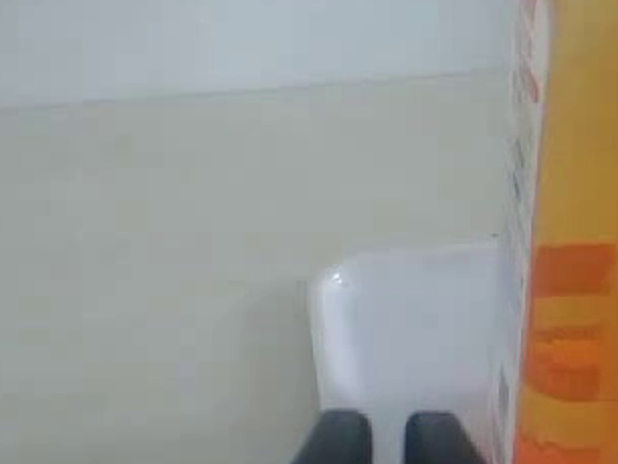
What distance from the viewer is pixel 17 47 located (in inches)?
26.55

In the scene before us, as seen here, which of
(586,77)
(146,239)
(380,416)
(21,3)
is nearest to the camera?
(586,77)

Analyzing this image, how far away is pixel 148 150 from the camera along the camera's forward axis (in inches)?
24.49

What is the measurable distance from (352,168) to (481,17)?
174 mm

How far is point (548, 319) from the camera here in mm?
277

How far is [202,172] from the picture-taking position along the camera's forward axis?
590 mm

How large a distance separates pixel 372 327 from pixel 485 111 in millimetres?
245

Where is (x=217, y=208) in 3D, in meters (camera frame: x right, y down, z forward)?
(-0.050, -0.013, 0.551)

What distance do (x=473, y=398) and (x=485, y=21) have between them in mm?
360

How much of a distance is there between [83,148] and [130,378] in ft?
0.788

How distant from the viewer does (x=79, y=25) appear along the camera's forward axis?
0.668 metres

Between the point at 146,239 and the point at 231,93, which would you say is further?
the point at 231,93

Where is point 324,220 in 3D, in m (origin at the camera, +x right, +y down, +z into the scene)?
(0.008, -0.006, 0.531)

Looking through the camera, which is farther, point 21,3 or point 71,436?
point 21,3

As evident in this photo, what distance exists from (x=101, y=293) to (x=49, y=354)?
1.86 inches

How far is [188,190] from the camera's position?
572 millimetres

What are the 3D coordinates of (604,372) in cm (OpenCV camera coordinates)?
(8.6, 4.1, 28.3)

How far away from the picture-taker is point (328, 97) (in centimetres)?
67.2

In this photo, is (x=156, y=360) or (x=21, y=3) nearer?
(x=156, y=360)

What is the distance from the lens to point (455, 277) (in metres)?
0.468

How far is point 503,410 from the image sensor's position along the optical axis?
1.063 feet

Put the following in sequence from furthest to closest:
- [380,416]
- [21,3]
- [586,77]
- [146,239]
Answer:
[21,3], [146,239], [380,416], [586,77]

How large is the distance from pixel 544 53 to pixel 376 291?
232 mm
